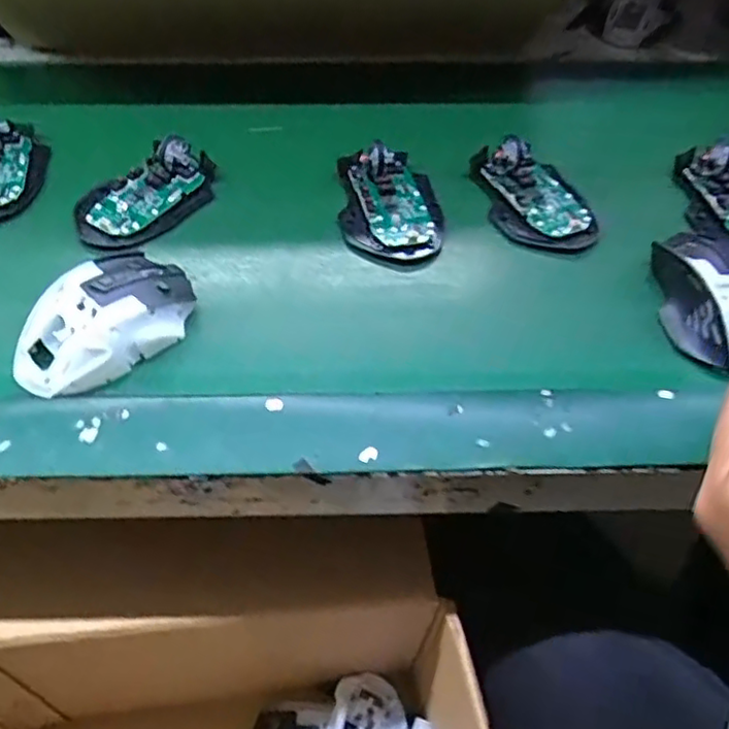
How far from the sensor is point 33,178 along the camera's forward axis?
19.27 inches

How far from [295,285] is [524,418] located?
175 millimetres

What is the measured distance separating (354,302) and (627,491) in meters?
0.202

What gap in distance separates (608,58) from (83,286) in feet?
1.854

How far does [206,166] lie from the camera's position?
0.509 meters

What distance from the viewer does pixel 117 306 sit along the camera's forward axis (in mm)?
383

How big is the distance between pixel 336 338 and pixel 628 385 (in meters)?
0.180

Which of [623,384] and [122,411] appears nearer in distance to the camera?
[122,411]

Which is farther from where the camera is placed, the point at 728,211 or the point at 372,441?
the point at 728,211

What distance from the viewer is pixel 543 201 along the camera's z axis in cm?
50.1

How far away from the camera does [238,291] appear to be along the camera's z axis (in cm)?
44.2

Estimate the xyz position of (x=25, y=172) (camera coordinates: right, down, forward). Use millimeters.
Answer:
(-257, -145, 494)

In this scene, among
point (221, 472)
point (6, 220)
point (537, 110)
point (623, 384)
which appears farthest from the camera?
point (537, 110)

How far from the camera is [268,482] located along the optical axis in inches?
14.22

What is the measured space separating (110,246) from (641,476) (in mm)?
369

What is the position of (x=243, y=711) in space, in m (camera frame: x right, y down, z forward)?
(-0.109, 0.314, 0.582)

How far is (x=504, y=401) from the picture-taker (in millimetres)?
391

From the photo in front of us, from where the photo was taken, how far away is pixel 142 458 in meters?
0.355

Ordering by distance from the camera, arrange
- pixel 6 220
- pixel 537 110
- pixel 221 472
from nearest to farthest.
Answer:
pixel 221 472
pixel 6 220
pixel 537 110

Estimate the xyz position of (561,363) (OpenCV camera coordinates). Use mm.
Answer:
(122, 0, 419)

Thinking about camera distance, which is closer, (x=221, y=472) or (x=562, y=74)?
(x=221, y=472)

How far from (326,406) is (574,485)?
0.484 ft

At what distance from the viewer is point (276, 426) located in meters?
0.373
